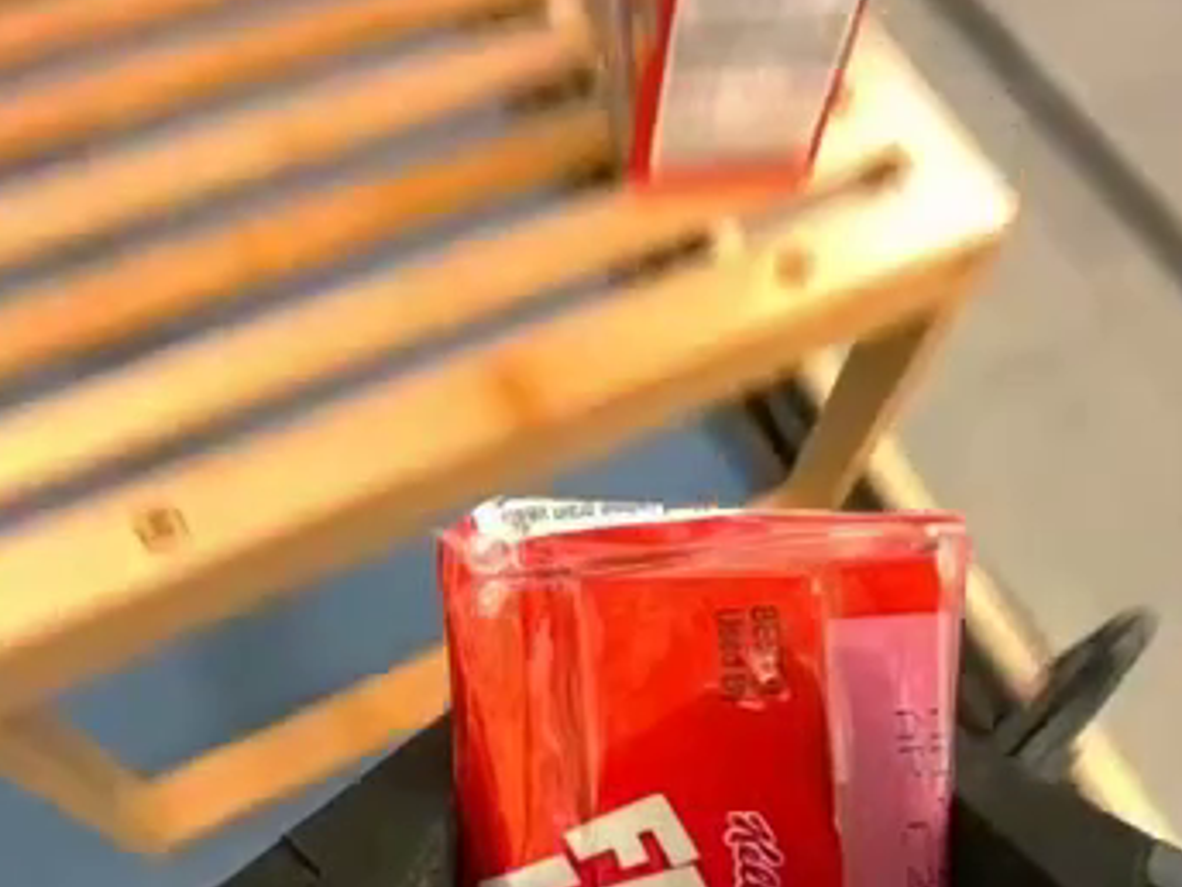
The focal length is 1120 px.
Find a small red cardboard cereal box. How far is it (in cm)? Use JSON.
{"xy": [702, 795], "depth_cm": 8.2}
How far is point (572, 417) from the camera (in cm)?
23.1
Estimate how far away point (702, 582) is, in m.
0.083
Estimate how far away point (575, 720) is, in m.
0.082
